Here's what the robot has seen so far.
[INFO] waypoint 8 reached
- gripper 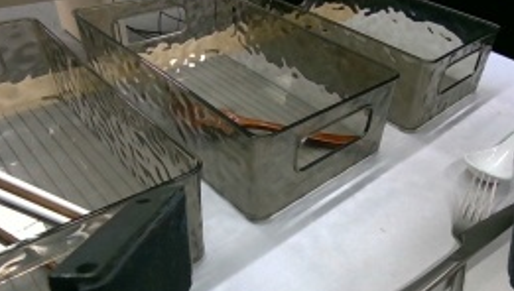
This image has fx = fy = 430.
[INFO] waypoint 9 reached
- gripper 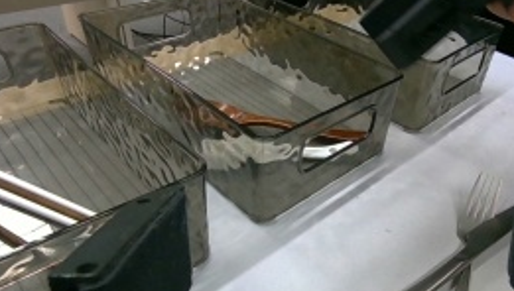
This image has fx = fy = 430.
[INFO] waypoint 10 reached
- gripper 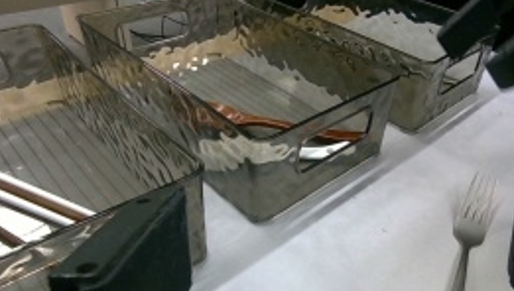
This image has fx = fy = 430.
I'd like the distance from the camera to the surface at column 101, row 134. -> 38.2 cm
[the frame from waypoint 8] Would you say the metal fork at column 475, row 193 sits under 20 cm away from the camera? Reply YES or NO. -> NO
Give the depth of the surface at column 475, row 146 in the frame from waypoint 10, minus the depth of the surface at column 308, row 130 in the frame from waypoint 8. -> 10.3 cm
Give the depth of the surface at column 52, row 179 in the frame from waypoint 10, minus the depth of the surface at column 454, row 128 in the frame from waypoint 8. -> -6.6 cm
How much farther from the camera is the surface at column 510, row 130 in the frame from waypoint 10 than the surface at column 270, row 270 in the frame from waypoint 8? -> 14.1 cm
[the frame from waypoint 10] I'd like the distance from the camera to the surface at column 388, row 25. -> 54.8 cm
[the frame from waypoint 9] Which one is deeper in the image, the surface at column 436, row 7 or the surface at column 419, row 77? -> the surface at column 419, row 77
